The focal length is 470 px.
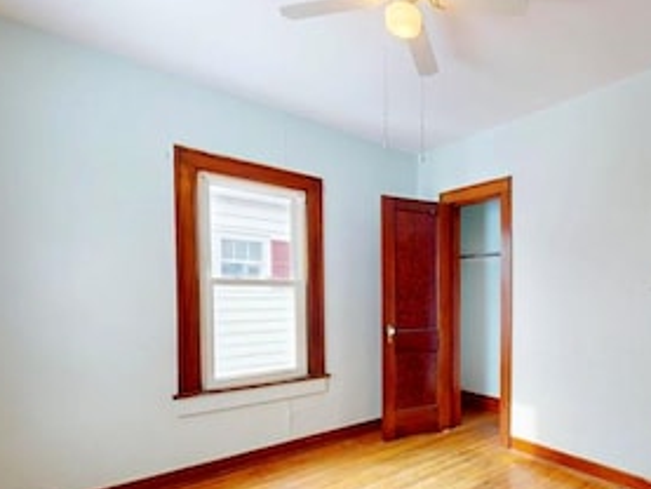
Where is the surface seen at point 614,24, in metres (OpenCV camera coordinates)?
(1.39, -1.07, 2.04)

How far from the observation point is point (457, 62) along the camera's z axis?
2667 millimetres

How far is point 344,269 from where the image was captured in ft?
13.1

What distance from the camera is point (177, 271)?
3403 millimetres

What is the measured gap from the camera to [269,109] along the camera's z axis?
3758 millimetres

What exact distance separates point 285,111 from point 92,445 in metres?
2.41

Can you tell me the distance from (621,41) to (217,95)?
2525 mm

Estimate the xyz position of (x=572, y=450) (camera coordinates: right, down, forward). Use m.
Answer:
(1.62, 1.36, 2.60)

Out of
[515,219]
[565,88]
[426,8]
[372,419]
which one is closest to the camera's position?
[426,8]

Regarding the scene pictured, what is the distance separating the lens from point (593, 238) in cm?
263

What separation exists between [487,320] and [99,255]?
3214 mm

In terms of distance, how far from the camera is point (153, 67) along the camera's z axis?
343 cm

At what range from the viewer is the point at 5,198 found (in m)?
3.05

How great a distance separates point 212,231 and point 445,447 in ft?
7.37

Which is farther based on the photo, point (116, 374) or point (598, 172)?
point (116, 374)

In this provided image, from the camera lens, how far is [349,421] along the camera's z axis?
3.86 meters

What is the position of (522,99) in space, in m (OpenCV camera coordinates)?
(1.35, -0.98, 3.00)

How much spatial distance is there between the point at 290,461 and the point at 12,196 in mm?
2147

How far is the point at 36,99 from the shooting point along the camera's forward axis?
3165mm

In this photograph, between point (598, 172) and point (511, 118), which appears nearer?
point (598, 172)

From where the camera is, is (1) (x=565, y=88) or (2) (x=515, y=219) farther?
(2) (x=515, y=219)

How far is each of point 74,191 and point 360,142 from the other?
1918mm

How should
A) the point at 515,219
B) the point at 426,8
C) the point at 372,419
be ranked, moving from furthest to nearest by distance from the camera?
the point at 372,419 > the point at 515,219 > the point at 426,8
